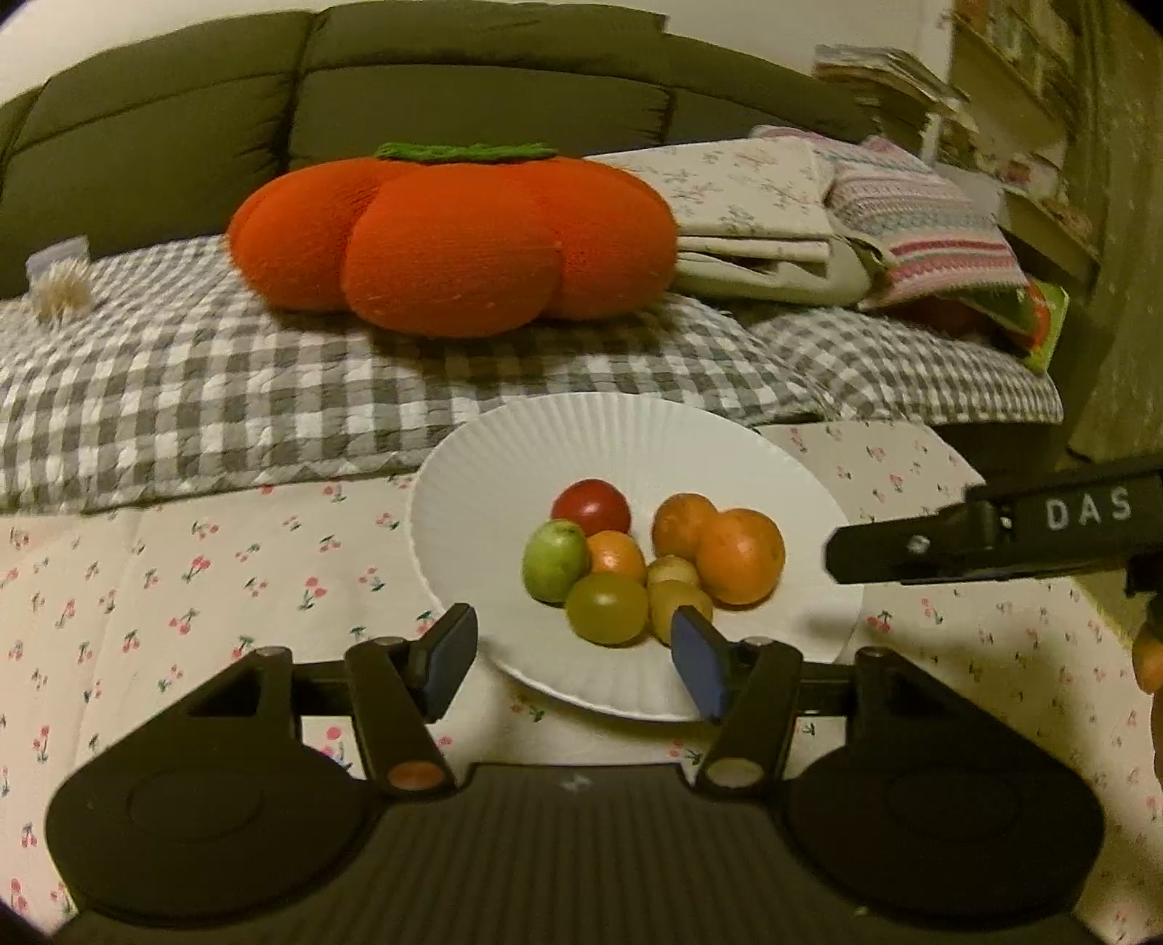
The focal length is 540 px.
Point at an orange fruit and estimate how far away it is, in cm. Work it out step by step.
Location: (741, 556)
Edges: (729, 604), (752, 510)
Span in the image = sqrt((752 - 729)**2 + (604 - 510)**2) = 97 px
True span ~ 4.2 cm
Distance from the camera = focal length * true span / span in the image = 540 * 4.2 / 97 = 23.4 cm
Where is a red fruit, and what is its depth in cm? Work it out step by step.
Location: (591, 503)
Edges: (563, 492), (629, 526)
Span in the image = sqrt((629 - 563)**2 + (526 - 492)**2) = 74 px
True span ~ 3.6 cm
Distance from the camera = focal length * true span / span in the image = 540 * 3.6 / 74 = 26.3 cm
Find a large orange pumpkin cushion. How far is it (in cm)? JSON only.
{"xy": [450, 247], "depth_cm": 27.0}
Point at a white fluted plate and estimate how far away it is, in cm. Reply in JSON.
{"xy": [486, 487], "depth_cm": 26.3}
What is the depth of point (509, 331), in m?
0.353
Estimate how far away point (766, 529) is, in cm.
22.3
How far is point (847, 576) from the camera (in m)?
0.145
